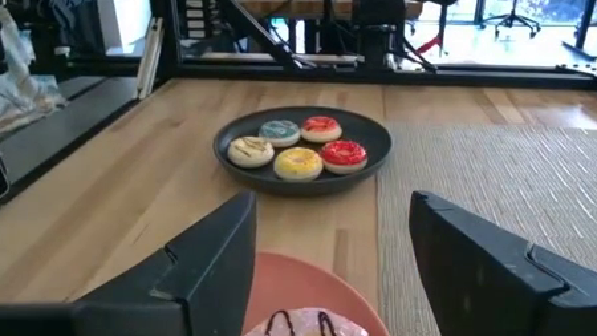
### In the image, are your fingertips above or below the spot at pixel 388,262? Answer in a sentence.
In the image, the fingertips are above the spot at pixel 388,262.

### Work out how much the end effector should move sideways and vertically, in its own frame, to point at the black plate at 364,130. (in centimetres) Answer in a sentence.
The sideways and vertical offset from the gripper's axis to the black plate at 364,130 is 6.4 centimetres to the right and 11.1 centimetres down.

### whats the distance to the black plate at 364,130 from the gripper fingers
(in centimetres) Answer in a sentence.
Measured from the fingertips, the black plate at 364,130 is 40.9 centimetres away.

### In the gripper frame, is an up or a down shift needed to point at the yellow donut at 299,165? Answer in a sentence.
For pointing at the yellow donut at 299,165, the required vertical shift in gripper coordinates is down.

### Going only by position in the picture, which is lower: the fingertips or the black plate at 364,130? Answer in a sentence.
In the picture, the fingertips appear lower than the black plate at 364,130.

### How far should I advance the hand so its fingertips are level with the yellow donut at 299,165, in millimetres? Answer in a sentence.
To be level with the yellow donut at 299,165, the gripper must still advance 298 millimetres.

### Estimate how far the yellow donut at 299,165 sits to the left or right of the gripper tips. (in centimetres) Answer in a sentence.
The left/right gap between the gripper fingers and the yellow donut at 299,165 measures 1.3 centimetres to the left.

